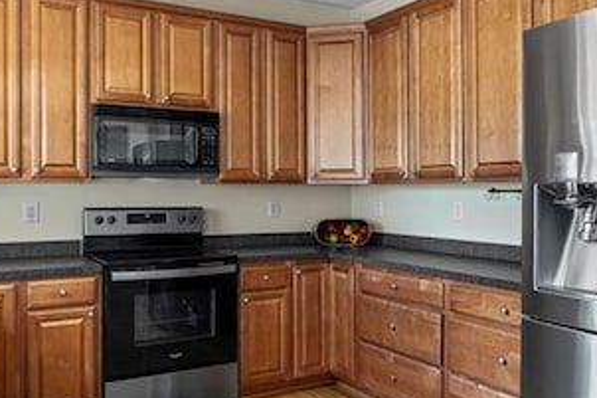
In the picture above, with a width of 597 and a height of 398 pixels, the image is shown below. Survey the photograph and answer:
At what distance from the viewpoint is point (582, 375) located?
1.89m

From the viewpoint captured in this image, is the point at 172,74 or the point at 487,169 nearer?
the point at 487,169

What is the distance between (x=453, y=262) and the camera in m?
3.38

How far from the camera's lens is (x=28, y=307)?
312 centimetres

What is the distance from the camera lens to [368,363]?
3650mm

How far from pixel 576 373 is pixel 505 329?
784mm

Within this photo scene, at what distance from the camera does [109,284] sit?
3263mm

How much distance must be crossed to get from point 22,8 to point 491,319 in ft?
9.58

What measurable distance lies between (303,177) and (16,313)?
1.94m

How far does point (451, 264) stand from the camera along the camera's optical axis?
10.8 feet

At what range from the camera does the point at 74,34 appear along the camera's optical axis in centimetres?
345

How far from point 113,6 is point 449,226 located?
2424 mm

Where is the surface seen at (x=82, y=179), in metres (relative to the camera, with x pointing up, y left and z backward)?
(0.11, 1.23, -3.49)

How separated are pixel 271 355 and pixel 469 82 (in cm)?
202

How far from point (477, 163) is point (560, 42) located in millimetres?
1219

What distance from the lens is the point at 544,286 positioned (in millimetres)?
2054

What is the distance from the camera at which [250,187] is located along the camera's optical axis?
4.33 m

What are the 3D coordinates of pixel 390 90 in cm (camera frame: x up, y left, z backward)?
(69, -59, -384)

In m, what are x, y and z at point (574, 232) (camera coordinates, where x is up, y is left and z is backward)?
(-0.11, -0.92, -1.98)

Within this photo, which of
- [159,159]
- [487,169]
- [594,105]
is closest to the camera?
[594,105]

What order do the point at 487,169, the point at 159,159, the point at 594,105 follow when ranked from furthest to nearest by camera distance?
the point at 159,159
the point at 487,169
the point at 594,105

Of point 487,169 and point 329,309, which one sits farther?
point 329,309

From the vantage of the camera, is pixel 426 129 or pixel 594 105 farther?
pixel 426 129
